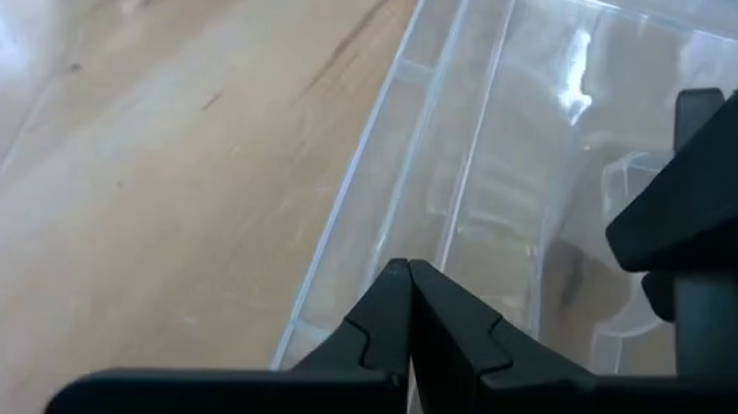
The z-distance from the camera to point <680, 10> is 14.2 cm.
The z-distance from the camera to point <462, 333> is 6.9 cm.
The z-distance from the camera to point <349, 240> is 11.1 cm.
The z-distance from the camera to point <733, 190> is 8.9 cm.
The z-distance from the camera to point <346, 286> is 10.6 cm.
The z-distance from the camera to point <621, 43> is 13.7 cm.
